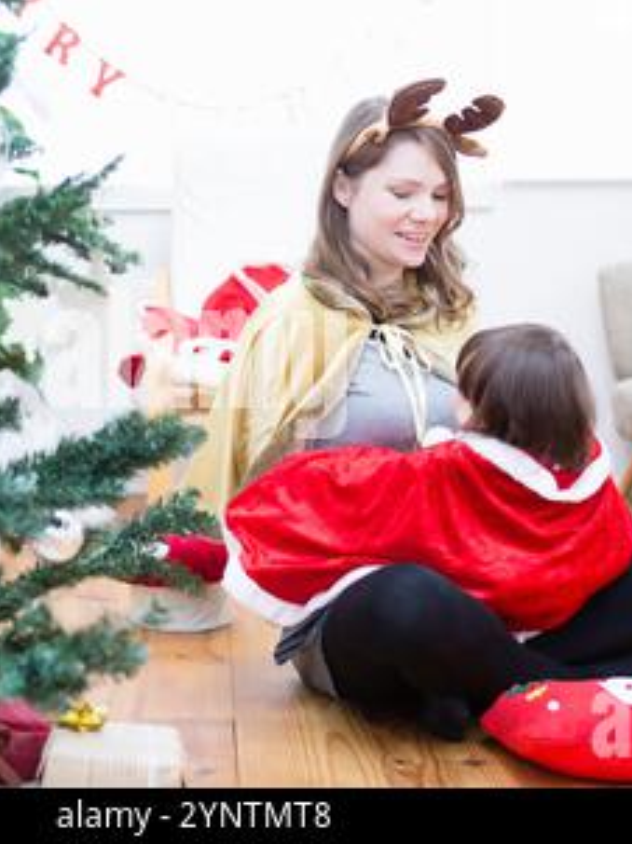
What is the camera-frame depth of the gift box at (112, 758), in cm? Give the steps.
Edges: (43, 754), (185, 754)
Physical span across the view ≈ 12.1 cm
Span in pixels = 185 − 43 = 142 px
Focal length ≈ 1310 px
Depth = focal length × physical span / span in pixels = 1310 × 12.1 / 142 = 111.6 cm
